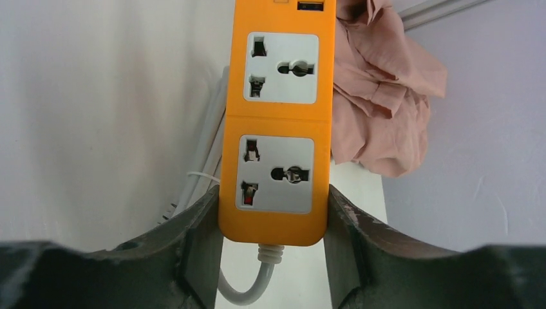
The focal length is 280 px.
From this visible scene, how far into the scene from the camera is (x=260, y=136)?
0.121m

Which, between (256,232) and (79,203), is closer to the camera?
(256,232)

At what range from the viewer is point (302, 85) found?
0.122 meters

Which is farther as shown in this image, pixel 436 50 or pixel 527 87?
pixel 436 50

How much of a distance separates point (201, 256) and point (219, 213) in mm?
29

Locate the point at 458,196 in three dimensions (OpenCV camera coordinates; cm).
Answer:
(32.0, 7.1, 48.7)

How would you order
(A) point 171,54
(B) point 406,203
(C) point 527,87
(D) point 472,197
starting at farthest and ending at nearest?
(B) point 406,203 > (D) point 472,197 > (C) point 527,87 > (A) point 171,54

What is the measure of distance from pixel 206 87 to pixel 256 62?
102 millimetres

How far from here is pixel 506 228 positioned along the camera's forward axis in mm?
451

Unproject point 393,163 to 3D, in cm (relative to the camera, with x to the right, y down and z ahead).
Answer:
(16.6, 1.2, 39.5)

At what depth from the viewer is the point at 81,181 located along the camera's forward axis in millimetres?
146

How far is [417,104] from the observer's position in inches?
18.44

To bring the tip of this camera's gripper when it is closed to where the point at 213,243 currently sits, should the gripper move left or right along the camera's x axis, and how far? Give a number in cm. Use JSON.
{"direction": "left", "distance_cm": 2.3}

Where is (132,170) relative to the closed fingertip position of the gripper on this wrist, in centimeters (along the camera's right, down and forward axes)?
(-8.5, -0.9, 1.7)

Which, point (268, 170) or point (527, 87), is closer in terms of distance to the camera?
point (268, 170)

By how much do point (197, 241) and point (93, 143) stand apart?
105 millimetres

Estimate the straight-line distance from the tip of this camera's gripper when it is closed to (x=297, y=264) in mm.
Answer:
158

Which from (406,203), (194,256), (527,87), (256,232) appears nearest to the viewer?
(194,256)

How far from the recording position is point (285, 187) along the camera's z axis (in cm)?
11.9

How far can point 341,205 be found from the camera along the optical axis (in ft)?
0.356

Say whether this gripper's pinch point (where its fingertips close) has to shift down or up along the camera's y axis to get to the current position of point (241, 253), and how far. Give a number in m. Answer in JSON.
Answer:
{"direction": "down", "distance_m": 0.061}

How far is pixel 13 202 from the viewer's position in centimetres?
12.5

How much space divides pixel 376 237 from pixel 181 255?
0.177ft

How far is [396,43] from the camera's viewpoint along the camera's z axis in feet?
1.250

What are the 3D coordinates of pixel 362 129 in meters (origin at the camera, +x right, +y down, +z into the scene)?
(0.107, -0.032, 0.348)

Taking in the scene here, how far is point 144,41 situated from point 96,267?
0.572ft

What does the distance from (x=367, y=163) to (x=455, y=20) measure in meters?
0.303
